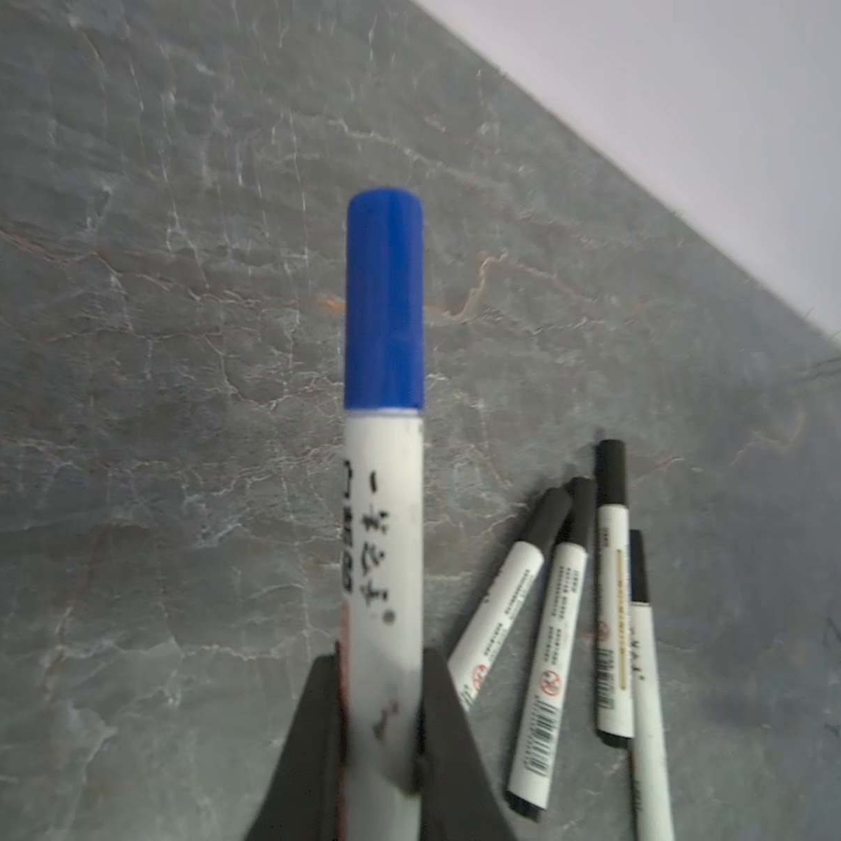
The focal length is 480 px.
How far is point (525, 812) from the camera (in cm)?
18.2
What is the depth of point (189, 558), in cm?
14.9
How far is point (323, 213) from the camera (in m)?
0.204
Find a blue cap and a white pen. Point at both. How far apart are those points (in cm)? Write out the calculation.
Blue cap: at (383, 348), depth ≈ 6.9 cm
White pen: at (547, 690), depth ≈ 19.7 cm
Offset in the image plane ≈ 13.7 cm
Depth offset = 19.7 − 6.9 = 12.8 cm
Distance = √(offset in the image plane² + depth offset²) = √(13.7² + 12.8²) = 18.7 cm
